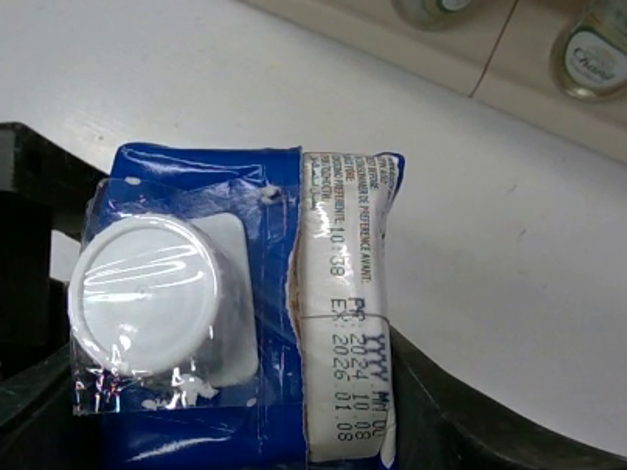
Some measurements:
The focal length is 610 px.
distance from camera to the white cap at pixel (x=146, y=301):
3.9 in.
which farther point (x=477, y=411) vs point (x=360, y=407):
Point (x=360, y=407).
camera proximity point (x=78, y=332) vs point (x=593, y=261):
Point (x=78, y=332).
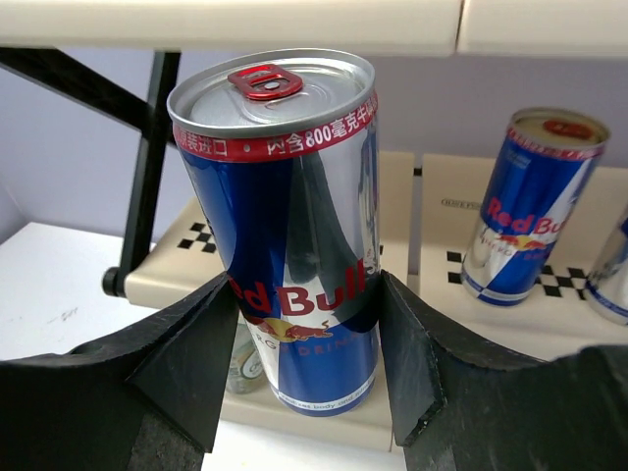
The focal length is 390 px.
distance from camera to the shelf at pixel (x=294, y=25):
6.5 in.
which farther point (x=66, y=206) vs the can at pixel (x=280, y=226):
Point (x=66, y=206).
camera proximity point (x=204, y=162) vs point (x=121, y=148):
Point (x=204, y=162).
